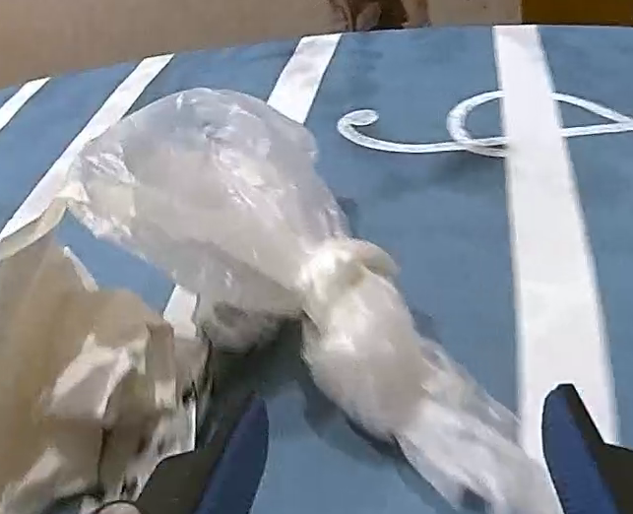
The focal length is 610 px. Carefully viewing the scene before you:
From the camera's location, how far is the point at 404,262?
0.22 metres

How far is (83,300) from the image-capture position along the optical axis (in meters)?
0.17

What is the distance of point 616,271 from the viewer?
0.642 feet

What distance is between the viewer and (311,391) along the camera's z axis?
7.42 inches

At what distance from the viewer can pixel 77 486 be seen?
0.556 ft

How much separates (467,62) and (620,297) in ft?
0.63

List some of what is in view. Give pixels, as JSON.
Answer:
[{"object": "knotted clear plastic bag", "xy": [254, 222]}]

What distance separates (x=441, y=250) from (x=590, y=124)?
112 millimetres

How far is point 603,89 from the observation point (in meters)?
0.28

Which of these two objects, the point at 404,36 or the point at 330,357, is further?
the point at 404,36

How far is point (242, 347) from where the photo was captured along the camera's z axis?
187 millimetres

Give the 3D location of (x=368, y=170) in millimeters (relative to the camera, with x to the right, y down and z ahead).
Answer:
(23, -39, 269)

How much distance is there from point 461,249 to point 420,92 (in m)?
0.13

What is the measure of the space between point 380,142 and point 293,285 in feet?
0.44

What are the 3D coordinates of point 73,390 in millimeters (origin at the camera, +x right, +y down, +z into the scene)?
(-68, 36, 155)

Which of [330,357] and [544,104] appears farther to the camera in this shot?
[544,104]

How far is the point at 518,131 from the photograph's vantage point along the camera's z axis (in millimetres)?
270

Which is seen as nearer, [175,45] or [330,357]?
[330,357]
